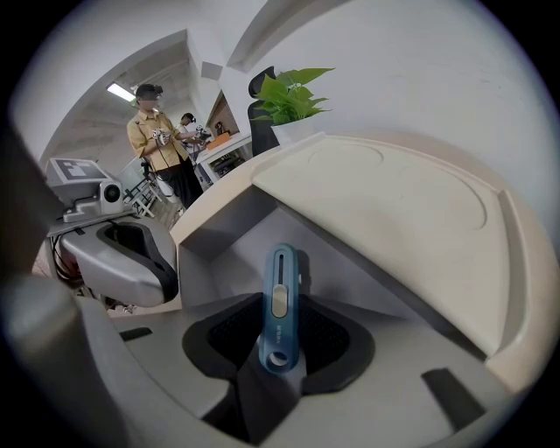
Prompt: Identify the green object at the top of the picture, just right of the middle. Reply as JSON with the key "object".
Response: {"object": "potted plant"}

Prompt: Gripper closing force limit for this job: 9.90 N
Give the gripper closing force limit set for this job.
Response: 9.90 N

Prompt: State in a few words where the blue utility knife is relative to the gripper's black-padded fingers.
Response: Between the gripper's fingers

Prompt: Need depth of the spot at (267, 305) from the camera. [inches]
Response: around 3.8 inches

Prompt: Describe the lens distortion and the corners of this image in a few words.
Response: Strong fisheye distortion, dark corners

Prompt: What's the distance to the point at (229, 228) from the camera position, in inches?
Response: around 6.9 inches

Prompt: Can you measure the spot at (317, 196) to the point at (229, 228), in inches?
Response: around 5.0 inches

